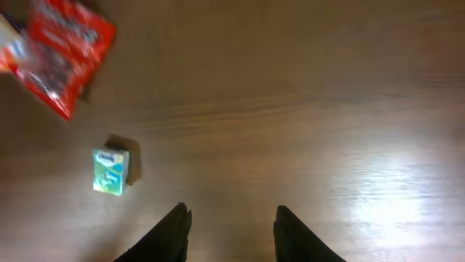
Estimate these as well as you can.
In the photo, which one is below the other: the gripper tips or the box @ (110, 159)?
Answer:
In the photo, the gripper tips are below the box @ (110, 159).
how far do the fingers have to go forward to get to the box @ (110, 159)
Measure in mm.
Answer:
255 millimeters more.
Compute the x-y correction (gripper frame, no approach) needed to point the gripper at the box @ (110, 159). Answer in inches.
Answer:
You'd move 7.7 inches to the left and 5.2 inches down.
